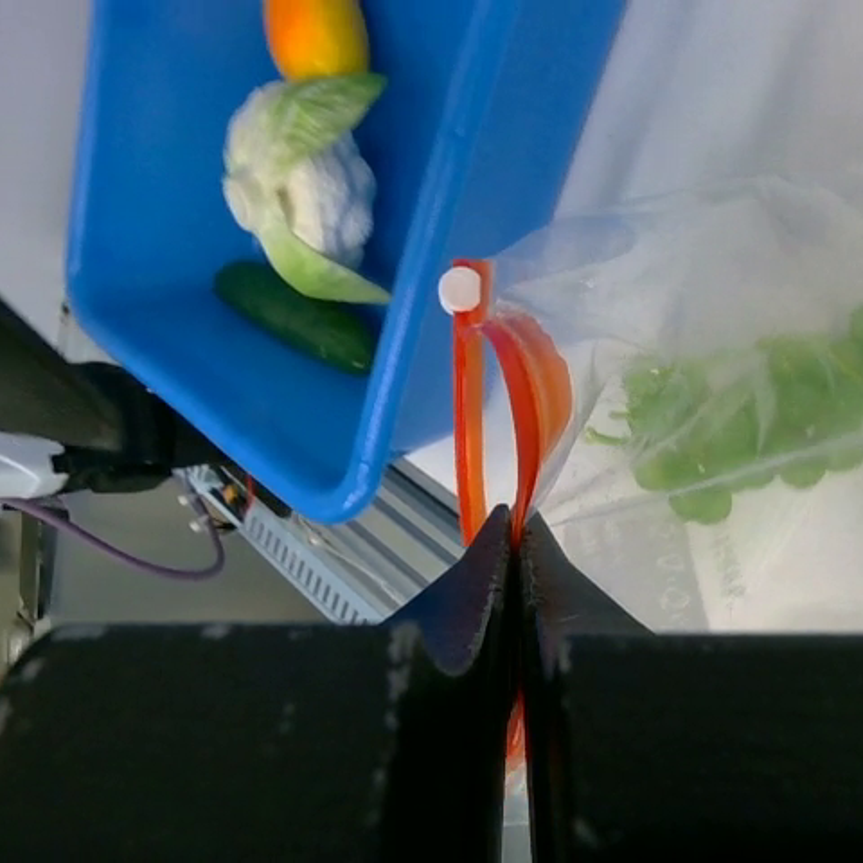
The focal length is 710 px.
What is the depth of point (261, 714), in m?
0.033
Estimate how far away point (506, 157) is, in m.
0.317
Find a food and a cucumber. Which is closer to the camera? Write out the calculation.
Food: at (720, 423), depth ≈ 35.6 cm
Cucumber: at (320, 328), depth ≈ 46.2 cm
Depths: 35.6 < 46.2
Answer: food
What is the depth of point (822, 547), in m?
0.342
